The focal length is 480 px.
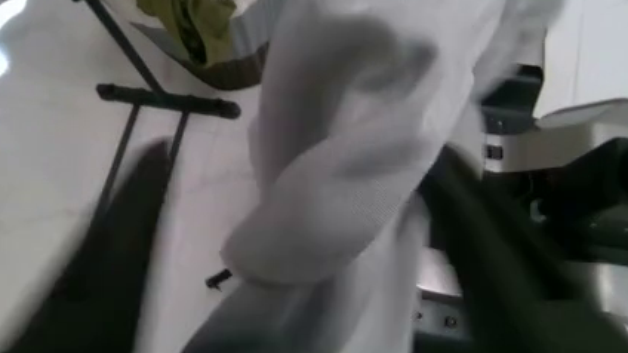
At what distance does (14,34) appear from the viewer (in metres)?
1.352

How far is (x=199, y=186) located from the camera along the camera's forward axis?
1165mm

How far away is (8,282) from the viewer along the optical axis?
1.115 m

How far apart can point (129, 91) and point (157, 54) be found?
0.132 meters

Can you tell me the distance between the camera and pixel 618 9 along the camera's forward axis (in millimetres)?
1140

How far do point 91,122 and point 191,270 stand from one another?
1.670 ft

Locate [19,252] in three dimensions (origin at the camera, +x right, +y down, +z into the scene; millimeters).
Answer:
(-742, 195, 1136)

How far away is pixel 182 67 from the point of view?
4.128ft

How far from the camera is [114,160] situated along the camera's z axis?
3.932ft

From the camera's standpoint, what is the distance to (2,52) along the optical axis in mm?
1332

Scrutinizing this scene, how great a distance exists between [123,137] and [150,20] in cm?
43.7

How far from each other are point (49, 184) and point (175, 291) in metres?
0.461

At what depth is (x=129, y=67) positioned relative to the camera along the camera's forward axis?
4.217ft

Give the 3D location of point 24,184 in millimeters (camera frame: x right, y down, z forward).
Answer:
(-771, 23, 1196)

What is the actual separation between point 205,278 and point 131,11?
0.599 metres

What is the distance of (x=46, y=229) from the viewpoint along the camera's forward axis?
1.153 m

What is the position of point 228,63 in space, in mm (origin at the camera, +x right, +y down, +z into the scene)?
(-195, -259, 1079)

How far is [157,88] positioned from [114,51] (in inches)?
11.13
